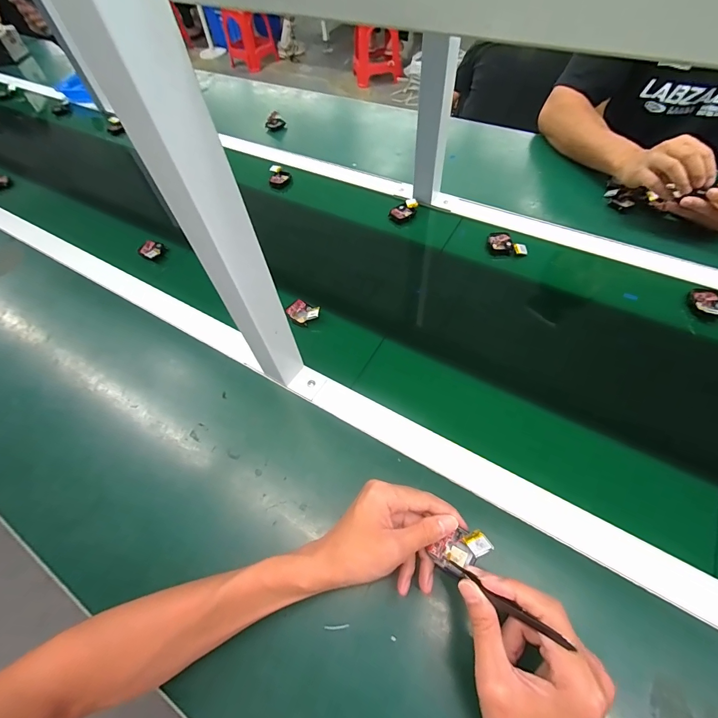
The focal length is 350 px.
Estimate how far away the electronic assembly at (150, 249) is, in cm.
63.6
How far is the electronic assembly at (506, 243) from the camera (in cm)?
58.9
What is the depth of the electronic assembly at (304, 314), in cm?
53.5
